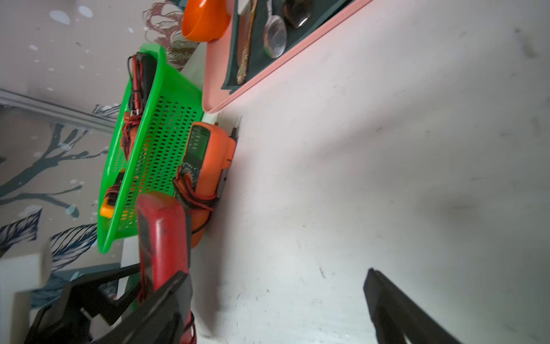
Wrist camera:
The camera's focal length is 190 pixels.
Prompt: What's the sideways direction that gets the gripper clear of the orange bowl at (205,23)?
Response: Right.

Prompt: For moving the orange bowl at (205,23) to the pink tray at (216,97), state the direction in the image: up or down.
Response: Down.

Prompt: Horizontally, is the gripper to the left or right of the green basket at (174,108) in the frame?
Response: Right.

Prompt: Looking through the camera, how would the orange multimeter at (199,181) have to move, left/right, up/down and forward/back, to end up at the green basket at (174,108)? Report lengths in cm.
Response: Left by 7.5 cm / up by 11.5 cm / forward by 7.8 cm.

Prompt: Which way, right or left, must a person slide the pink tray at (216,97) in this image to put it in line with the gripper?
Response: Right.

